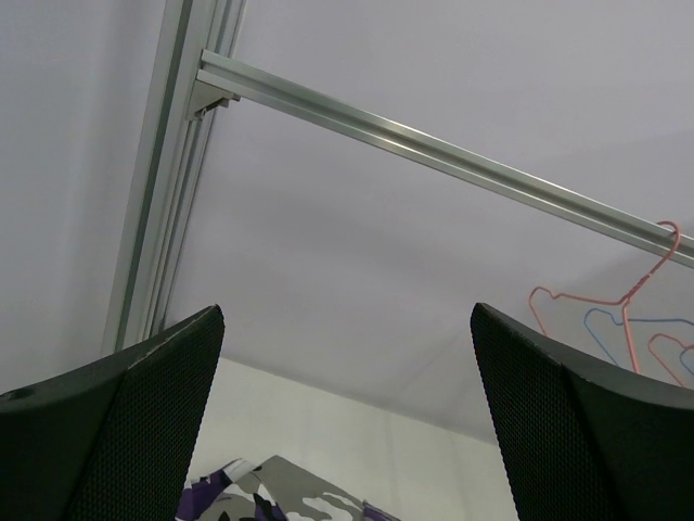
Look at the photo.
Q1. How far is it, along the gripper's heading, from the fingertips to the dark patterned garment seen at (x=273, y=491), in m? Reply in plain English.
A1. To be level with the dark patterned garment seen at (x=273, y=491), the gripper must still advance 0.029 m.

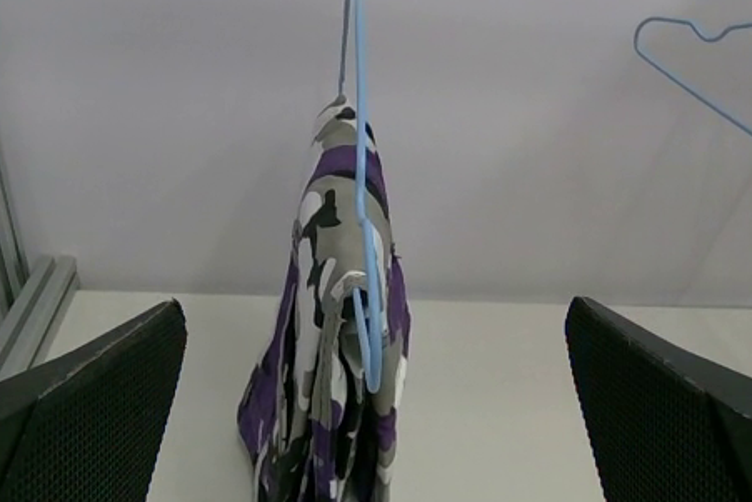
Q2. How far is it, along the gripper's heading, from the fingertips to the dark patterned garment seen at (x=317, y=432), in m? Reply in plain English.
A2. To be level with the dark patterned garment seen at (x=317, y=432), the gripper must still advance 0.052 m.

